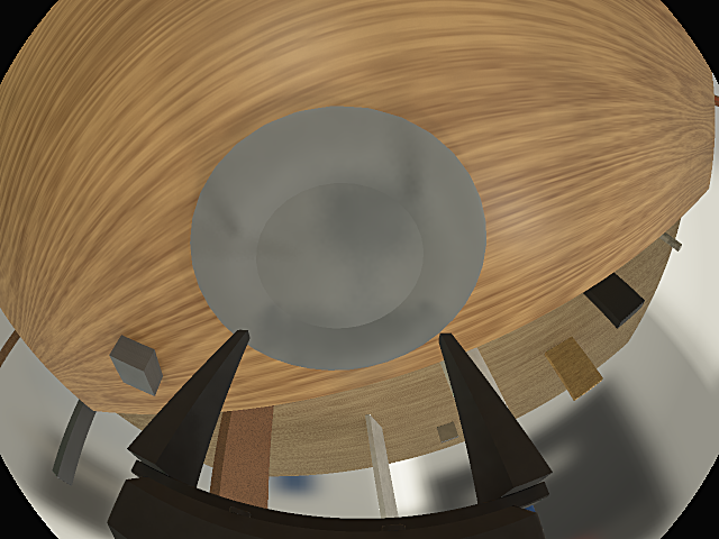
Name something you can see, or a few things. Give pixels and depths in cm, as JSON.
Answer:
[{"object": "block", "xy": [137, 365], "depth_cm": 17.5}, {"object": "plate", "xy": [338, 238], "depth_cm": 15.6}]

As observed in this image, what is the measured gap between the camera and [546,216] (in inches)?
6.58

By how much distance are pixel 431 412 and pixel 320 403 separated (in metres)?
1.20

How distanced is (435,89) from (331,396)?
2.05m

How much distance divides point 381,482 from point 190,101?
7.583 ft

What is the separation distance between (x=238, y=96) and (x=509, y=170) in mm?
178

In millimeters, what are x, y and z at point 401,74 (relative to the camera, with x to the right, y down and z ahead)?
(23, -108, 109)

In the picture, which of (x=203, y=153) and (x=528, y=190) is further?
(x=528, y=190)

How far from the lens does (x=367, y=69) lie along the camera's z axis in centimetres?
10.6

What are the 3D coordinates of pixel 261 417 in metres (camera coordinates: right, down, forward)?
(-0.754, 1.133, 1.599)

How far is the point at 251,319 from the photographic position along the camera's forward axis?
0.17m

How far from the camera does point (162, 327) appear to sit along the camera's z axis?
0.609 feet

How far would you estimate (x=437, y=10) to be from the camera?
8.5 cm

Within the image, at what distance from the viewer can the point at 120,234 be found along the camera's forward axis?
133 millimetres

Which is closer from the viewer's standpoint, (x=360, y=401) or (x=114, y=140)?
(x=114, y=140)

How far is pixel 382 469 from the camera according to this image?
1683 mm

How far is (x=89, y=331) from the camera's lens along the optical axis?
181mm

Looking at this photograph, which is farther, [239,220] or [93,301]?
[93,301]
